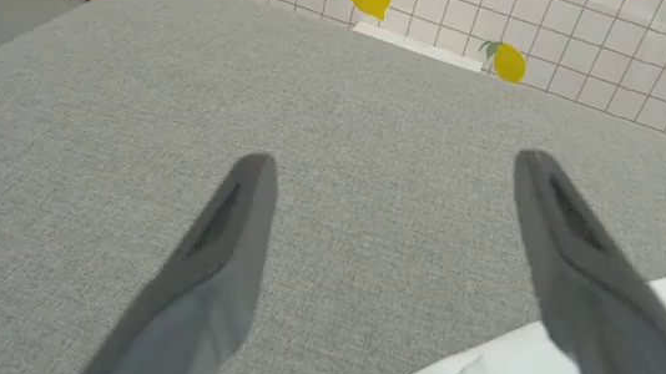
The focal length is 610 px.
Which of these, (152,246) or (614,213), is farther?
(614,213)

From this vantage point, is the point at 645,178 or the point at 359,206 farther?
the point at 645,178

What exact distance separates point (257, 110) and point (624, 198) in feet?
0.74

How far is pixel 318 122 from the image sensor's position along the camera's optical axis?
362 millimetres

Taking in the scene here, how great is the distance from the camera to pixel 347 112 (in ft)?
1.23

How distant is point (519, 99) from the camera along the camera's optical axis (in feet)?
1.44

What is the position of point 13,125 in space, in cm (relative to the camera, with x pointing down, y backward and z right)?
(-3.3, -32.6, -16.8)

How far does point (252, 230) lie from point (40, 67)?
1.099 feet

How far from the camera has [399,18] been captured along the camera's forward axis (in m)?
0.98

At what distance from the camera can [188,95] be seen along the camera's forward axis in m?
0.36

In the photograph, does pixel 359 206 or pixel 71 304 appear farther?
pixel 359 206

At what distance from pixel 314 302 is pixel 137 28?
27.1cm

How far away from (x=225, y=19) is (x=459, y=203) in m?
0.25

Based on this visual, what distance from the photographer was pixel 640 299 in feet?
0.24

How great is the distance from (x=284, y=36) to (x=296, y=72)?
61 millimetres

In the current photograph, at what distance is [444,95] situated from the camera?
41.8 cm

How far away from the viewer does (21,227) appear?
27.2cm

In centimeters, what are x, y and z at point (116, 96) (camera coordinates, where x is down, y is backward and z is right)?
(-5.3, -35.7, -12.5)

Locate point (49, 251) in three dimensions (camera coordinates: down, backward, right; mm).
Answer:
(26, -264, -119)

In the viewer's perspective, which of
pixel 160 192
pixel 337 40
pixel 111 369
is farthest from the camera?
pixel 337 40

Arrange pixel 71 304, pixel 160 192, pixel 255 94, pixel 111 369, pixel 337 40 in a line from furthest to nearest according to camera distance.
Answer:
pixel 337 40
pixel 255 94
pixel 160 192
pixel 71 304
pixel 111 369

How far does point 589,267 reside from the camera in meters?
0.08

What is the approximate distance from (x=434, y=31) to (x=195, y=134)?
721mm
